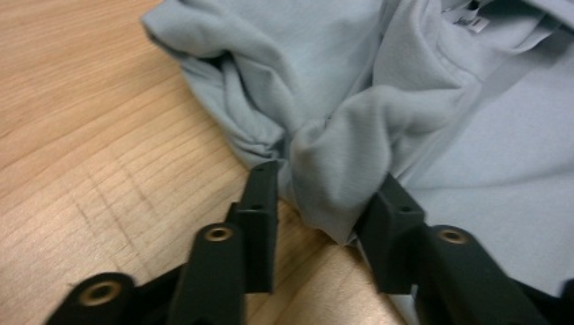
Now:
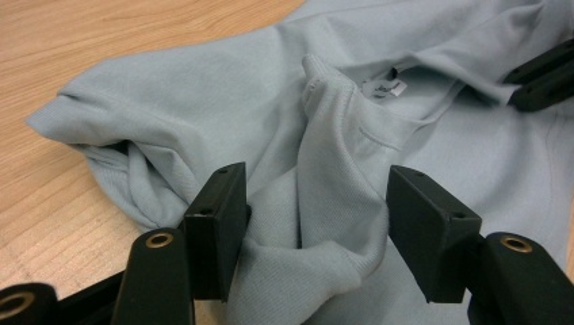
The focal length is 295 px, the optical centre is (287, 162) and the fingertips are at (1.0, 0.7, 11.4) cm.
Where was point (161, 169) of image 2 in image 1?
[253, 90]
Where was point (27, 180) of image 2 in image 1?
[120, 90]
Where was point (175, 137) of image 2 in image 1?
[278, 54]
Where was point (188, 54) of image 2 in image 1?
out of view
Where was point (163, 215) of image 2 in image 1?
[259, 133]
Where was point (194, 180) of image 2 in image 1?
[293, 101]
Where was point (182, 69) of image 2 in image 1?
out of view
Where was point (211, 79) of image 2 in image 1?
[303, 5]
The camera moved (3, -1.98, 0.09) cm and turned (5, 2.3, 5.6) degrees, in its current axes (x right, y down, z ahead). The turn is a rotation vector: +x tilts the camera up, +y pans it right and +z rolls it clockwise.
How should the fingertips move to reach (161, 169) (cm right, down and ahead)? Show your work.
Same point in image 1: (253, 90)
Lens distortion: small
Without the rotation = (253, 90) rotated by (-5, -2.3, -5.6) degrees = (236, 121)
Parallax in x = 236 - 161 = 75 px
Pixels from centre = 236 - 287 = -51 px
Depth = (focal length * move right - pixels from centre * move ahead) / parallax = (295 * 3 - (-51) * 0.09) / 75 = (885 - (-4.59)) / 75 = 889.59 / 75 = 11.9 cm
Right of the camera = (x - centre x) * depth / focal length = (161 - 287) * 11.9 / 295 = -5.1 cm
Down from the camera = (y - centre y) * depth / focal length = (169 - 162) * 11.9 / 295 = 0.3 cm
Offset = (right, down, depth) - fingertips = (-5.1, 0.3, 11.9) - (1.0, 0.7, 11.4) = (-6.1, -0.4, 0.5) cm
Would closing now pinch that exact spot? no
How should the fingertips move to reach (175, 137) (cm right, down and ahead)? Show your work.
Same point in image 1: (278, 54)
Lens distortion: small
Without the rotation = (278, 54) rotated by (-5, -2.3, -5.6) degrees = (258, 84)
Parallax in x = 258 - 175 = 83 px
Pixels from centre = 258 - 287 = -29 px
Depth = (focal length * move right - pixels from centre * move ahead) / parallax = (295 * 3 - (-29) * 0.09) / 83 = (885 - (-2.61)) / 83 = 887.61 / 83 = 10.7 cm
Right of the camera = (x - centre x) * depth / focal length = (175 - 287) * 10.7 / 295 = -4.1 cm
Down from the camera = (y - centre y) * depth / focal length = (137 - 162) * 10.7 / 295 = -0.9 cm
Offset = (right, down, depth) - fingertips = (-4.1, -0.9, 10.7) - (1.0, 0.7, 11.4) = (-5.1, -1.6, -0.7) cm
Would closing now pinch that exact spot? no
